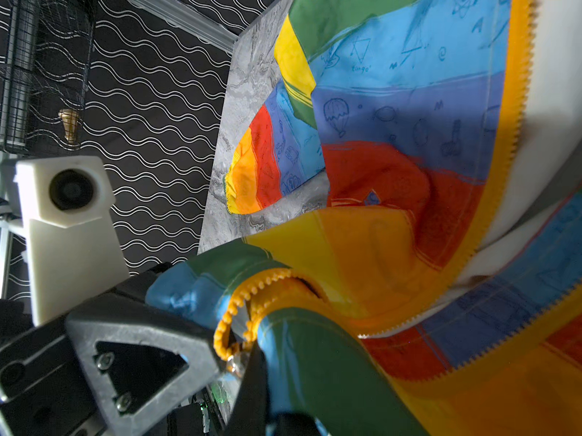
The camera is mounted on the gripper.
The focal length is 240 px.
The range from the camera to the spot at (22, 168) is 4.0 inches.
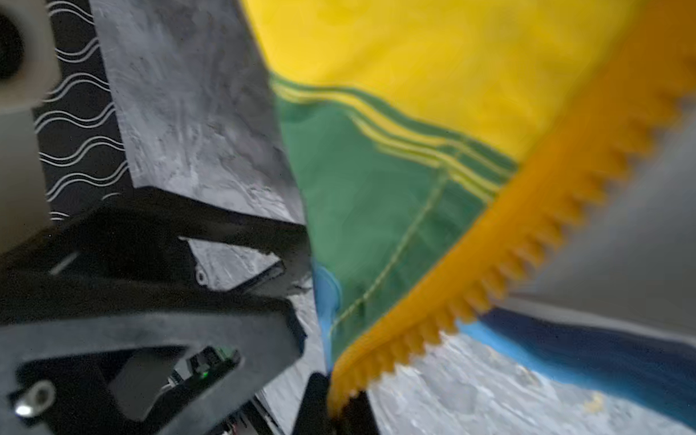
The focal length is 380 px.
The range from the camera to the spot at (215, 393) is 3.9 inches.
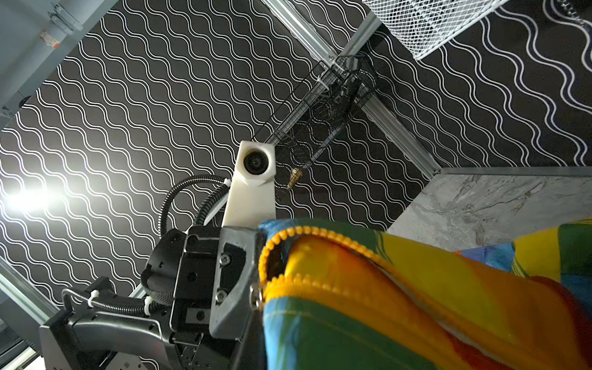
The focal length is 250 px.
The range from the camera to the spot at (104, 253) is 24.8 inches.
